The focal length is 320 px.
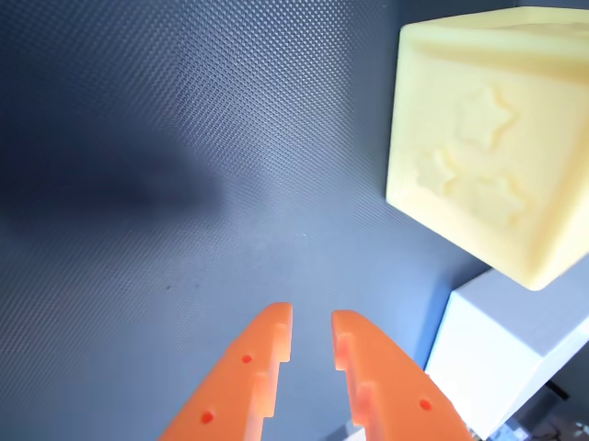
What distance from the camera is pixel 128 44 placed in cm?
11.1

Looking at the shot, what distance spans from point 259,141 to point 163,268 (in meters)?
0.08

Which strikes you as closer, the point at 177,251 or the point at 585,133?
the point at 585,133

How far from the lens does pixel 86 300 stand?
5.91 inches

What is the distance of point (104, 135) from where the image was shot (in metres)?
0.12

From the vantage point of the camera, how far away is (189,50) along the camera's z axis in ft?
0.40

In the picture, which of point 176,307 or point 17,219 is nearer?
point 17,219

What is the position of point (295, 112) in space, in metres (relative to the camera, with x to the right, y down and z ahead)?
(0.002, -0.055, 0.155)

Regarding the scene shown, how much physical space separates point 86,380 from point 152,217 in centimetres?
10.4

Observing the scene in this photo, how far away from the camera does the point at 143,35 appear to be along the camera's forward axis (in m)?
0.11

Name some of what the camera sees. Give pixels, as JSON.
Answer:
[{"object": "box", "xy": [496, 354]}, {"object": "block", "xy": [489, 156]}]

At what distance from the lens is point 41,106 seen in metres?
0.11

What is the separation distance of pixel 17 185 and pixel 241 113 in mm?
89

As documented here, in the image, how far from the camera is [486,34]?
12.7 cm

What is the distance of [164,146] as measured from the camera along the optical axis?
133 mm

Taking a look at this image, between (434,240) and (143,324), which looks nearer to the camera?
(143,324)

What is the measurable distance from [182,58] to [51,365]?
15.9 centimetres

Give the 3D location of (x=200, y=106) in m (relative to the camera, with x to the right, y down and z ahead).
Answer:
(-0.038, -0.049, 0.132)
